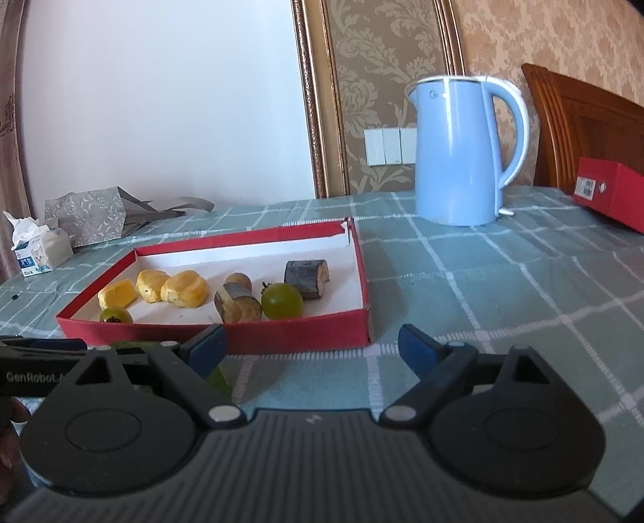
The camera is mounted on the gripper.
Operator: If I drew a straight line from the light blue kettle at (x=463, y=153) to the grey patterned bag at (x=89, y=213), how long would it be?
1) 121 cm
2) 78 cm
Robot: 2
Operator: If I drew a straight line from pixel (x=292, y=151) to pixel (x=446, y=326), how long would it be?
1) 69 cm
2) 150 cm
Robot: 1
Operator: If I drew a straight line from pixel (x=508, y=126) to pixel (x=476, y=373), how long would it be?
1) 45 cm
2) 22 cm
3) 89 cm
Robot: 3
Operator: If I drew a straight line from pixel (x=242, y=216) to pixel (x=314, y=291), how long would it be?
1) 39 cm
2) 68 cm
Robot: 1
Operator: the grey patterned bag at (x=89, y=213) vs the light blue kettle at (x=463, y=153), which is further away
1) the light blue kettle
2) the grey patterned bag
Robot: 2
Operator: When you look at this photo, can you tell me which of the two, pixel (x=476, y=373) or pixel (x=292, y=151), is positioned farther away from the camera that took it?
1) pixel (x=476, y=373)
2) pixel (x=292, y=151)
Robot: 2
